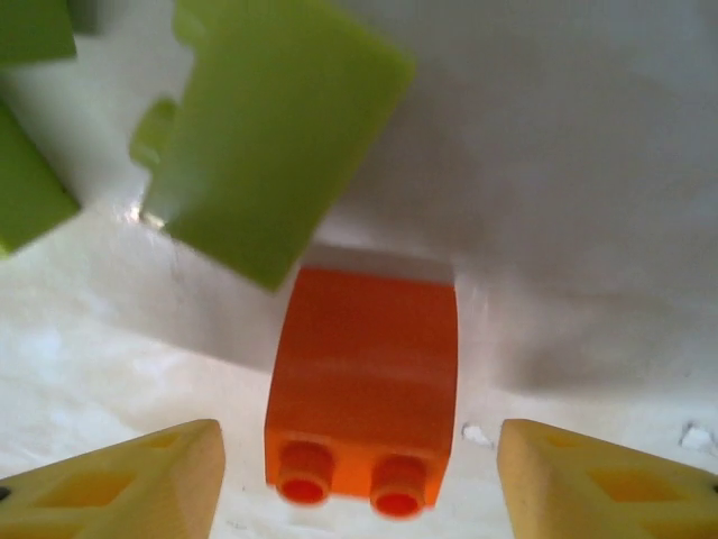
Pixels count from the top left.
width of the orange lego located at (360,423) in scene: 31 mm.
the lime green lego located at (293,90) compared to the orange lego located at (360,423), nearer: The lime green lego.
